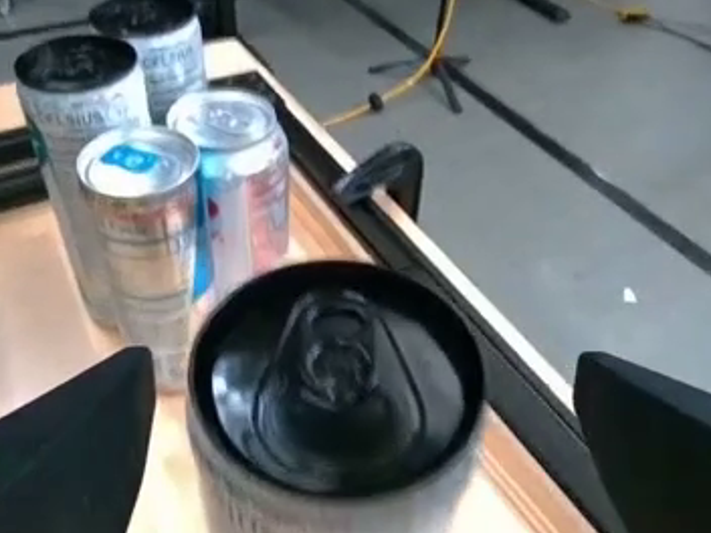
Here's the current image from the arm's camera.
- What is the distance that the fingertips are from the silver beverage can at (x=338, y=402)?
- 1.1 cm
